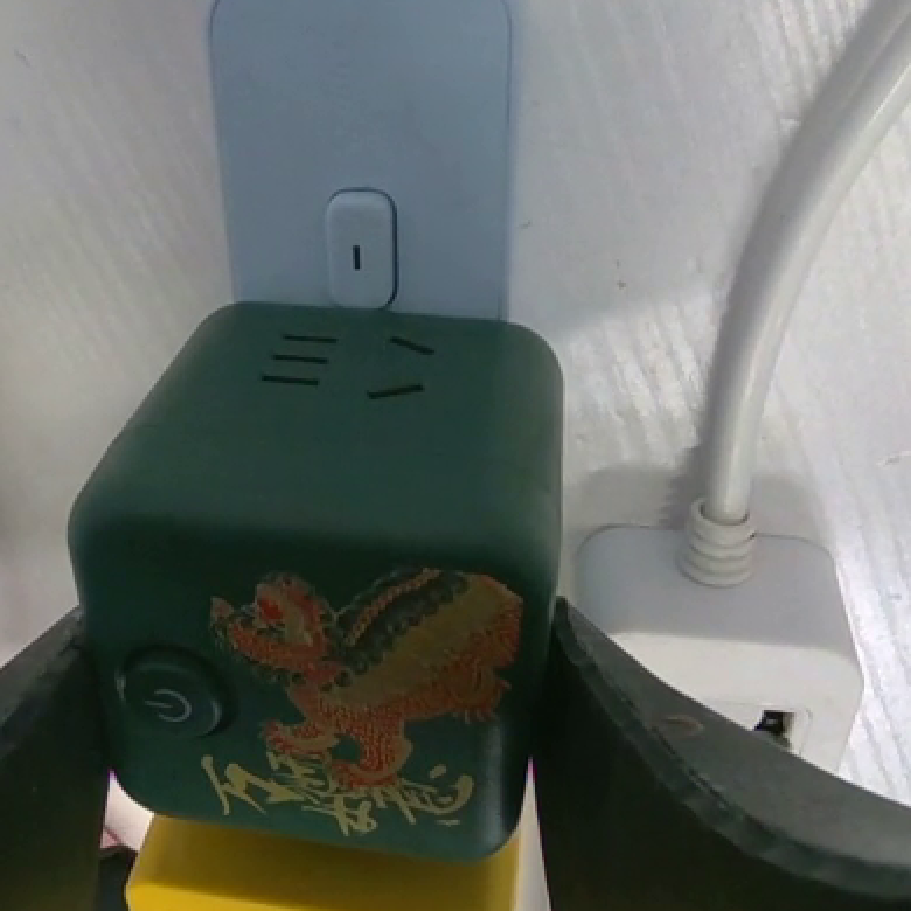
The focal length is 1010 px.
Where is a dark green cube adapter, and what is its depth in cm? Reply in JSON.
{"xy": [314, 517], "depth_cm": 10.9}
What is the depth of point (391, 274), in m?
0.15
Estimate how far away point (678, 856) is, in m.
0.08
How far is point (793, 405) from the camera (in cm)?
17.8
